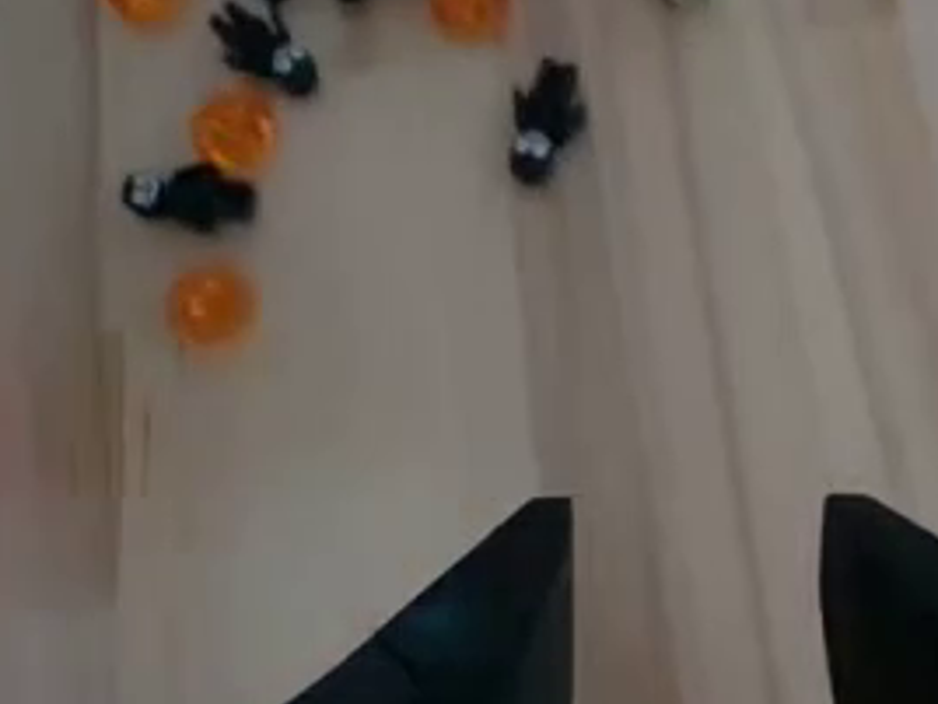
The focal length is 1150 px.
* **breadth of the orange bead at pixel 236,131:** 24 mm
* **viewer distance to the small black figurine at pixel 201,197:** 312 mm
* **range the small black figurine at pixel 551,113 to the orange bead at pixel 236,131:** 88 mm
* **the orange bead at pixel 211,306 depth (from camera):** 309 mm
